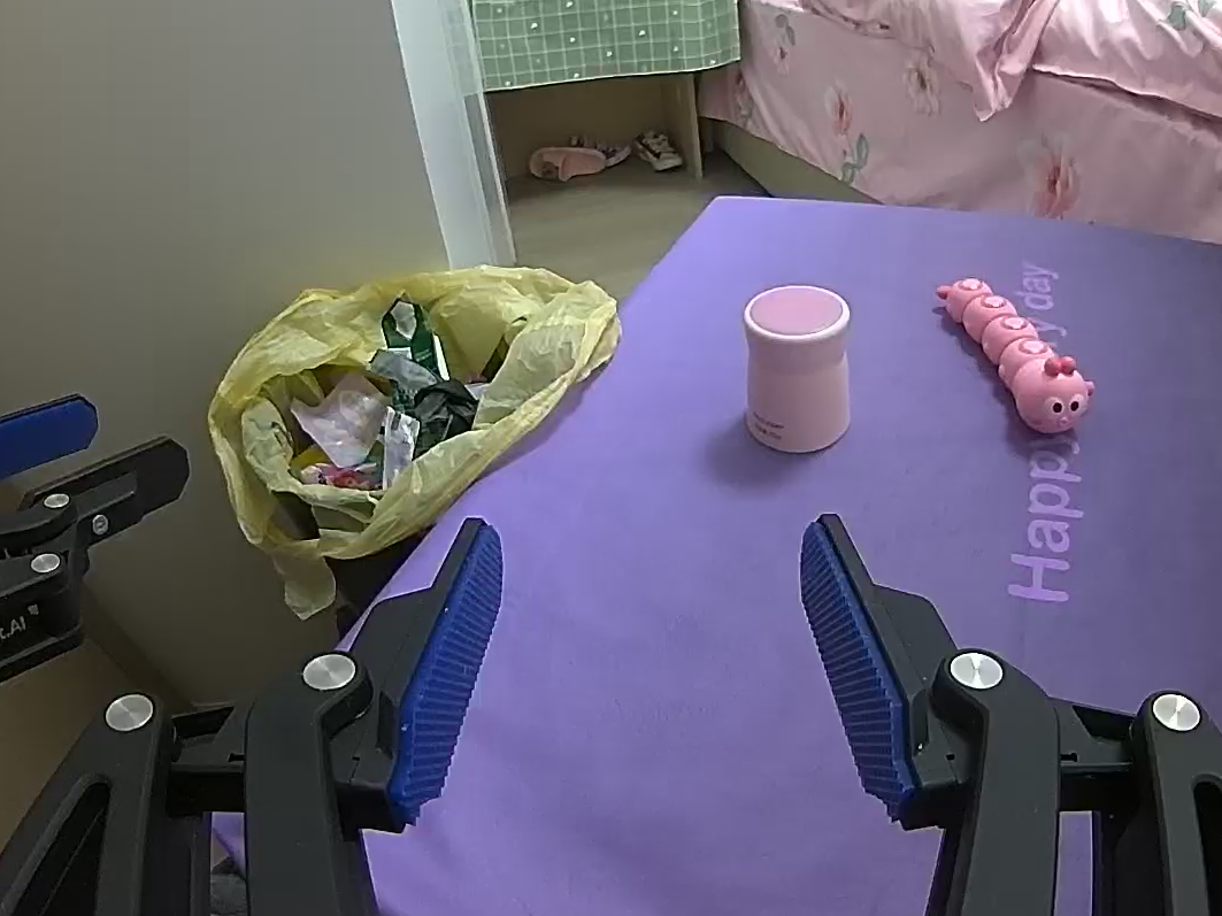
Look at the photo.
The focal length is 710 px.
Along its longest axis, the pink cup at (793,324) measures 0.080m.
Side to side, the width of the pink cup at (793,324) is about 0.047m.
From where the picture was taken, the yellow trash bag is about 0.418m away.
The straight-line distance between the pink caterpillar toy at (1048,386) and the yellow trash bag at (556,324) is 0.273m.
